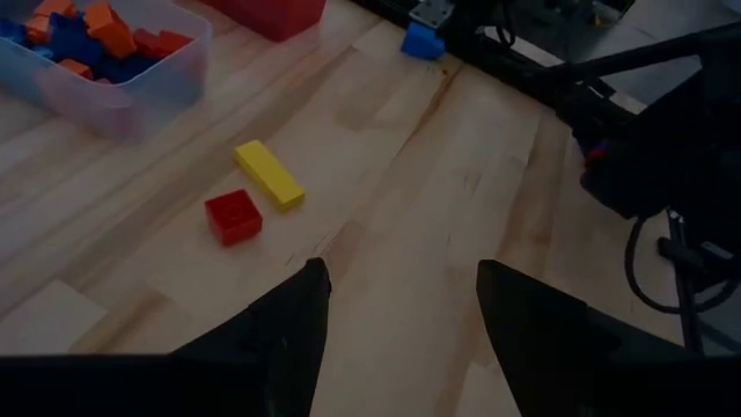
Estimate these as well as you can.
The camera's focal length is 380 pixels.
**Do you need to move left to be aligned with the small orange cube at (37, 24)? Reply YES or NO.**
YES

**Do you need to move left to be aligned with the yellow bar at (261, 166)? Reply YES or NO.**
YES

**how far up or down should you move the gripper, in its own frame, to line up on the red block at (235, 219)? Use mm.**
The TCP, moving up or down in the tool frame to center on the red block at (235, 219), needs to go 44 mm down.

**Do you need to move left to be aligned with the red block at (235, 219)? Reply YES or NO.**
YES

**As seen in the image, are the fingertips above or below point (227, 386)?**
In the image, the fingertips are above point (227, 386).

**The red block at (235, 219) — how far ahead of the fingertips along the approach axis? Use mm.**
In the pointing direction, the distance still to close between the jaws and the red block at (235, 219) is 161 mm.

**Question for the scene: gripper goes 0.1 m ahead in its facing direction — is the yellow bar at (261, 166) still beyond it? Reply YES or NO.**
YES

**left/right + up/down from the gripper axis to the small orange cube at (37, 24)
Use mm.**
The in-plane displacement from the gripper axis to the small orange cube at (37, 24) amounts to 302 mm to the left and 98 mm up.

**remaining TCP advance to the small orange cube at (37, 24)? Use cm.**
Moving straight along its axis, the tool tip reaches the level of the small orange cube at (37, 24) after 26.0 cm.

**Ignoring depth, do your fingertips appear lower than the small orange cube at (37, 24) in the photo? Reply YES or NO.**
YES.

